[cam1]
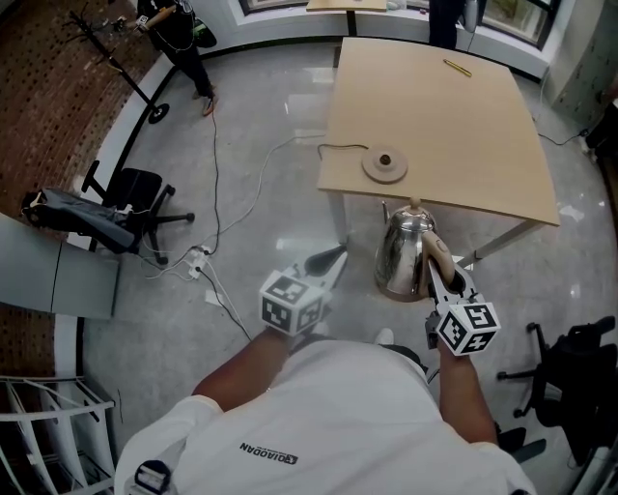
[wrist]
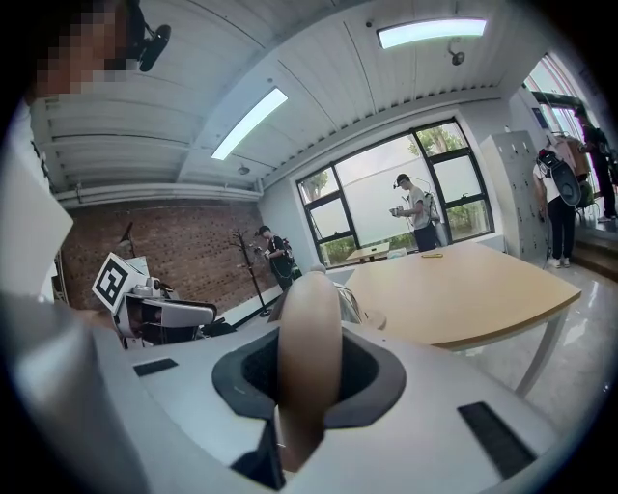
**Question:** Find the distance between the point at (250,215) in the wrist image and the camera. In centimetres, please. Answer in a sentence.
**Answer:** The camera sees the point at (250,215) in the wrist image at a depth of 320 centimeters.

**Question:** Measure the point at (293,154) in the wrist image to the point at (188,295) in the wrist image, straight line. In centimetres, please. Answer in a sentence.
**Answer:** distance from the point at (293,154) in the wrist image to the point at (188,295) in the wrist image is roughly 307 centimeters

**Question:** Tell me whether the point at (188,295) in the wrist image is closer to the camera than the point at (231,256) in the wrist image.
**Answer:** yep

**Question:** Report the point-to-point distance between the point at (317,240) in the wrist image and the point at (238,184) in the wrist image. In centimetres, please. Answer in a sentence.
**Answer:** As the crow flies, the point at (317,240) in the wrist image to the point at (238,184) in the wrist image is 222 centimeters.

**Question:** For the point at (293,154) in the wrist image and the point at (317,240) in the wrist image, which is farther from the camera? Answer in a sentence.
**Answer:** Between the point at (293,154) in the wrist image and the point at (317,240) in the wrist image, the greater distance from the camera belongs to the point at (317,240) in the wrist image.

